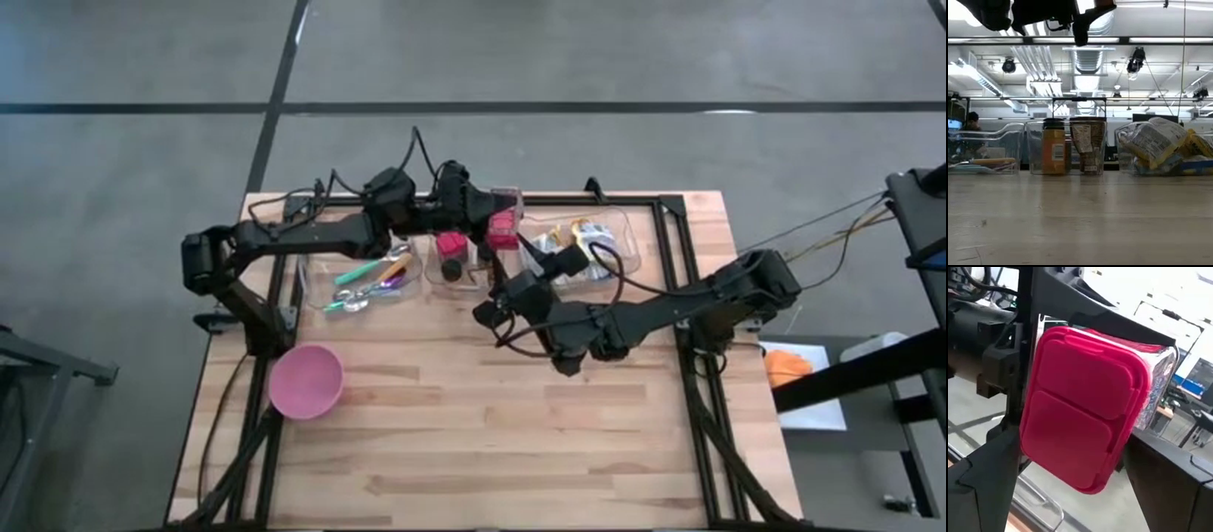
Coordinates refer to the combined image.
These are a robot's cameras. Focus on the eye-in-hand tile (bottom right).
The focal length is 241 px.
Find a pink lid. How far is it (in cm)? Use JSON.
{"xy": [1084, 421], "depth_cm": 9.3}
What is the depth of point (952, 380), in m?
2.936
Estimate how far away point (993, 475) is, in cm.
6.8
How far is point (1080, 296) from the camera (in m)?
0.113
